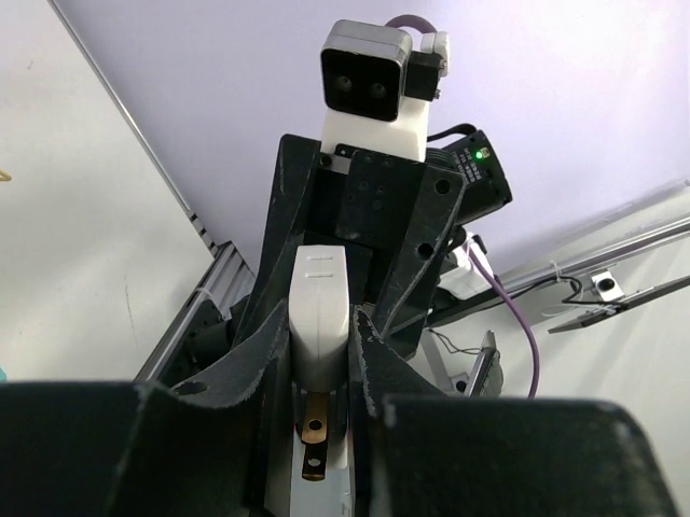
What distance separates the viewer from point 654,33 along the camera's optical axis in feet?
2.202

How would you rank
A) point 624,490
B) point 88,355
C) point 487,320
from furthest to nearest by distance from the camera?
point 487,320, point 88,355, point 624,490

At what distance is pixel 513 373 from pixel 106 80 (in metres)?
1.043

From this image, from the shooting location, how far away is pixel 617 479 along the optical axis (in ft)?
0.098

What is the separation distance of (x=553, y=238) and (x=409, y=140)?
2.368ft

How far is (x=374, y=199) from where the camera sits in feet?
0.730

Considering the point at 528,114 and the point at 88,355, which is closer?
the point at 88,355

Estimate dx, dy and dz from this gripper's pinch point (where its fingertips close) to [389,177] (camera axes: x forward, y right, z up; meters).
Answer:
(0.070, 0.030, 0.061)

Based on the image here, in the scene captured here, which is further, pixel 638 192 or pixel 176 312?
pixel 638 192

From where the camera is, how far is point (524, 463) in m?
0.031

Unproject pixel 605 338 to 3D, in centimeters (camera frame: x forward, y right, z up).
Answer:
(101.2, 63.4, -18.8)

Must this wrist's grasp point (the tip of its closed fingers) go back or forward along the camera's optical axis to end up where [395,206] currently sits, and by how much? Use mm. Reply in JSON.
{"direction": "forward", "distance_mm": 71}

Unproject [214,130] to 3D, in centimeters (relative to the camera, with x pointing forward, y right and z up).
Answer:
(70.8, -21.8, 22.0)

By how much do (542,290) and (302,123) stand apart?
0.552 meters

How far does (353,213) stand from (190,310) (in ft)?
1.406

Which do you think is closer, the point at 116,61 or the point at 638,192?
the point at 116,61

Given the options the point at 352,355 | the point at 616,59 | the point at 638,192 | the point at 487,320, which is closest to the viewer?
the point at 352,355

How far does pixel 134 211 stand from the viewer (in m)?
0.557

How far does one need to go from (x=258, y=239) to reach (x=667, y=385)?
3.587ft

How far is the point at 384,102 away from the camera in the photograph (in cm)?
21.5

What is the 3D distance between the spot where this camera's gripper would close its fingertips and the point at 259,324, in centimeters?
4.6

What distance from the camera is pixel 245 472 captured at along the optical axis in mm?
60

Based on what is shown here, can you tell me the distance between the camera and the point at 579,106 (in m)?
0.719

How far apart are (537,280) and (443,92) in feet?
1.279

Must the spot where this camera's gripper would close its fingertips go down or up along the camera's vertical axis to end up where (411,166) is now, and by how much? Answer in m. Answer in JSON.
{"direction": "up", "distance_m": 0.066}

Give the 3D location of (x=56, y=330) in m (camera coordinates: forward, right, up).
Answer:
(0.381, -0.262, -0.063)

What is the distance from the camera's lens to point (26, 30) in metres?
0.499
